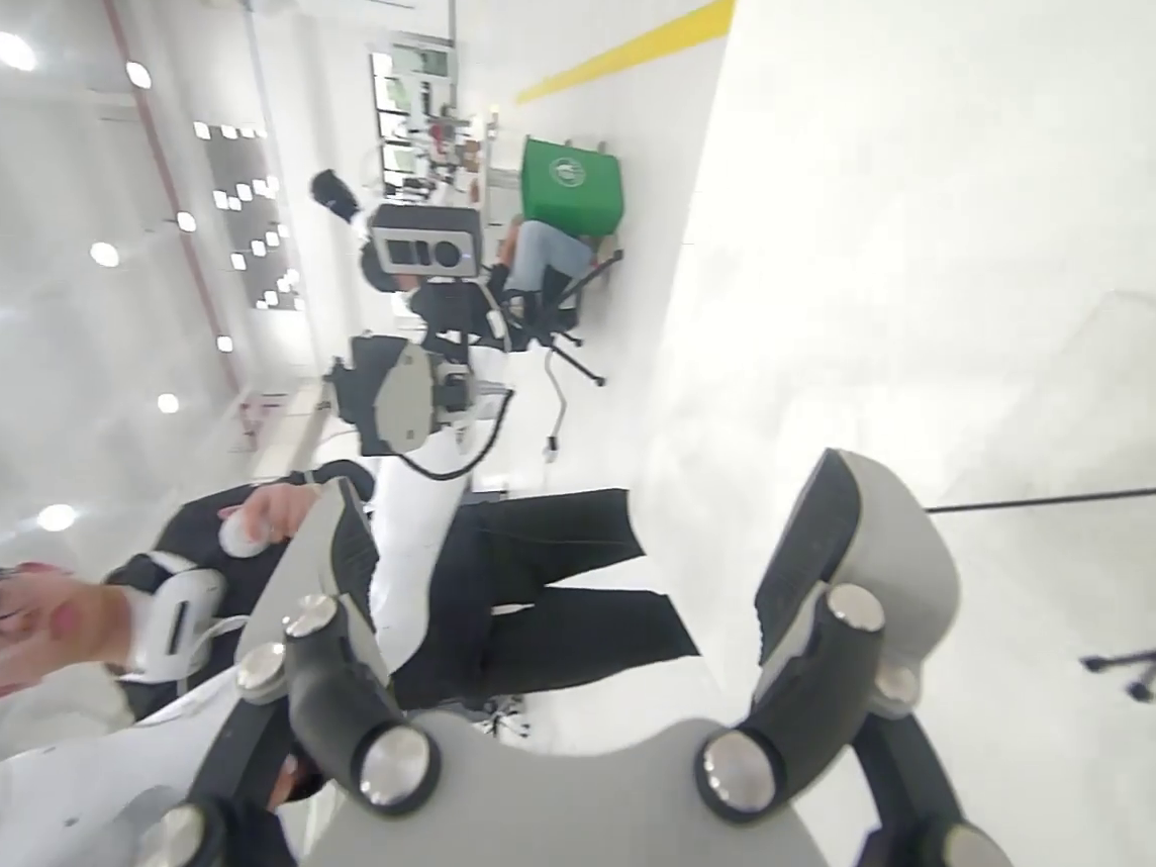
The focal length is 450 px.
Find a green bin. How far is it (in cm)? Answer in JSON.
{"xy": [570, 188], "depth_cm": 206.1}
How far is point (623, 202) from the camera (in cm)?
215.6
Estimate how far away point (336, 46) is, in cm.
564.3
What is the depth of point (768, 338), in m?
0.32
